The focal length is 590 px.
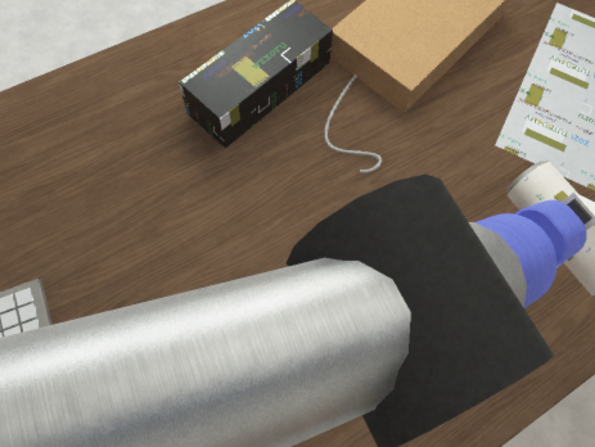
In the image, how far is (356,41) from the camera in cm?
77.7

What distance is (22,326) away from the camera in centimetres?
66.5

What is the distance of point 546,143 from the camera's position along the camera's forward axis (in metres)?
0.78

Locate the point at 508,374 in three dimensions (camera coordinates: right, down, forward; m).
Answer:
(0.098, 0.070, 0.270)

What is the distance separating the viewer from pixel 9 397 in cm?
20.7

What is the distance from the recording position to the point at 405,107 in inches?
30.90

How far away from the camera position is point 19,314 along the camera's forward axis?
26.40 inches

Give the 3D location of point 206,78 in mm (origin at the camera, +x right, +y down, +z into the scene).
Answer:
(-112, -180, 726)

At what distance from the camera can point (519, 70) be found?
2.726 feet

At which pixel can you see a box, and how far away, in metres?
(257,72), 0.732 metres

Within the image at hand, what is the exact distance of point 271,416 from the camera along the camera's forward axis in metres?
0.25
